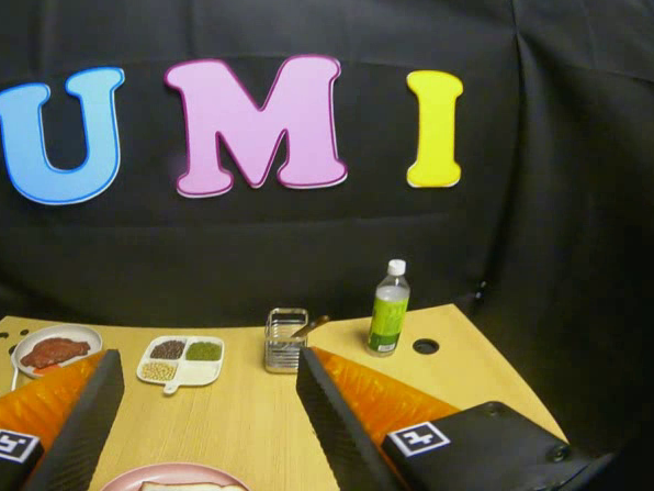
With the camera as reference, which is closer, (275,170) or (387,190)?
(275,170)

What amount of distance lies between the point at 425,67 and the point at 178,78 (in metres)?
0.583

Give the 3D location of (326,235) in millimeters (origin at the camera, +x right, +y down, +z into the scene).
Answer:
(0, -25, 826)

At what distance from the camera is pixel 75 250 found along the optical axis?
68.1 centimetres

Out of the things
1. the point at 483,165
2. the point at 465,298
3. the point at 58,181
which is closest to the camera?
the point at 58,181

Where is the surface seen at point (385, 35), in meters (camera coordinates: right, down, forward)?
(0.181, -0.543, 0.709)

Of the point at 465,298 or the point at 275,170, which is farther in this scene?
the point at 465,298

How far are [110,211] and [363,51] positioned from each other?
71.2 cm

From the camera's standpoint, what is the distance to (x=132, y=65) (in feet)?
1.907

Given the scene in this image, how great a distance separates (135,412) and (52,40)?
91.3cm

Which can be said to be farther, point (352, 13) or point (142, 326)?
point (142, 326)

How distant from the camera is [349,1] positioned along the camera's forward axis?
2.163 feet

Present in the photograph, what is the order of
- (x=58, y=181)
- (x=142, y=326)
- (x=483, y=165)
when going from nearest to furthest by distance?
1. (x=58, y=181)
2. (x=142, y=326)
3. (x=483, y=165)

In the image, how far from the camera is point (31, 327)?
653 millimetres

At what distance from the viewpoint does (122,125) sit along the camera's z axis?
0.621 m

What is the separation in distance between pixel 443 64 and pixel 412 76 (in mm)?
116

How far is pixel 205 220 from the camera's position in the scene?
73.8cm

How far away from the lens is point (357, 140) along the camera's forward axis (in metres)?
0.771

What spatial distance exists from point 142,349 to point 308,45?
0.833 meters

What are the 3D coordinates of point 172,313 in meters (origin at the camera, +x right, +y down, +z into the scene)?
(-0.358, 0.195, 0.793)

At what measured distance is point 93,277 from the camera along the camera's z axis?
2.344ft

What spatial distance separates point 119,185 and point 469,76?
0.924 meters

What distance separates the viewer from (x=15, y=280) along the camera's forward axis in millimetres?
664
